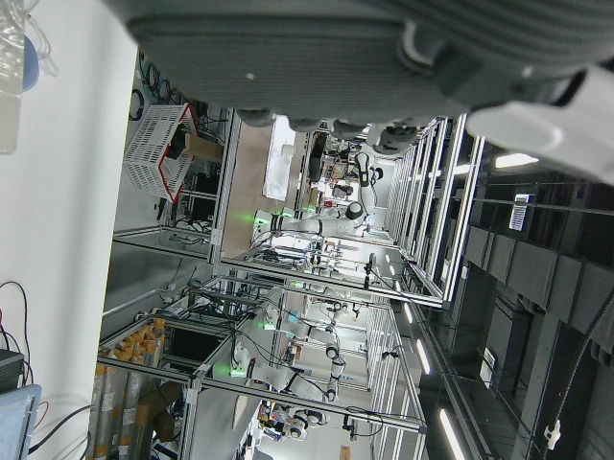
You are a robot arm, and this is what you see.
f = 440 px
Question: Which one's nearer, the surface at (34,210) or the surface at (103,298)?
Answer: The surface at (34,210)

Question: Which one's nearer, the surface at (91,382) or the surface at (480,34)?
Answer: The surface at (480,34)

Question: Which one's nearer, the surface at (9,237) or the surface at (108,178)?
Answer: The surface at (9,237)

Question: I want to know how far the surface at (33,446) is from the camera.
Answer: Approximately 0.971 m

